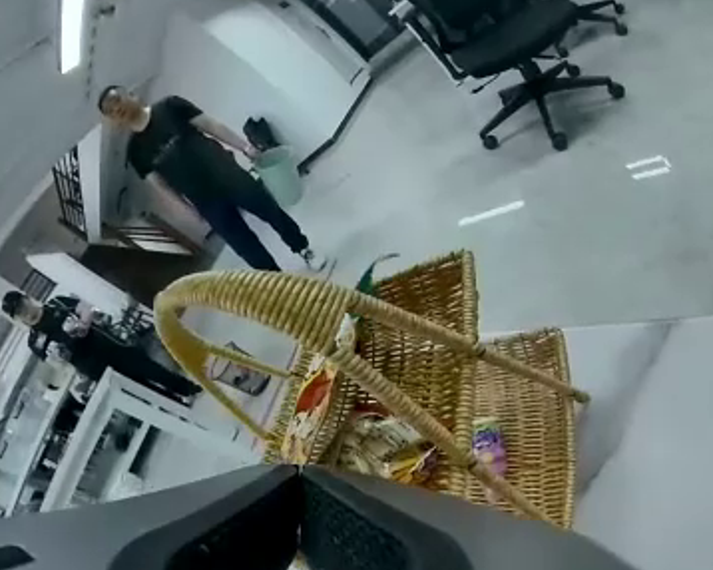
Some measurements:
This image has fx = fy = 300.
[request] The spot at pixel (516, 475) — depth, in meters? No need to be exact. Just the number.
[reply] 0.24
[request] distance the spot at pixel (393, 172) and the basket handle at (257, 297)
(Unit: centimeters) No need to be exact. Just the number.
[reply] 213
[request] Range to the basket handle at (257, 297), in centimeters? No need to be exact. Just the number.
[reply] 10
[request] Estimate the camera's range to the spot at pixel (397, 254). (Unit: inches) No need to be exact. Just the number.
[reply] 58
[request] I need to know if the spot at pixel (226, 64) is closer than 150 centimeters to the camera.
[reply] Nope
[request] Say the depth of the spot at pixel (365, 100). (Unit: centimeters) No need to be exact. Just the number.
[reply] 411
